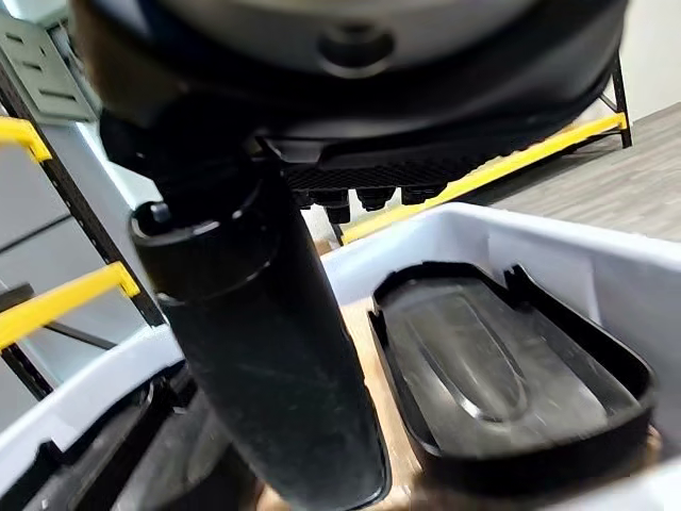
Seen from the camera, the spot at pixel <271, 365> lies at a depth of 2.8 in.
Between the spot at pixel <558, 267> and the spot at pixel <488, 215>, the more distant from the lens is the spot at pixel <488, 215>.
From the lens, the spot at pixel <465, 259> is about 13.7 in away.
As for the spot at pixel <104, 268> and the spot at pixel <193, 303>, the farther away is the spot at pixel <104, 268>.
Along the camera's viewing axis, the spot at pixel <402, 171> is 2.8 in out.
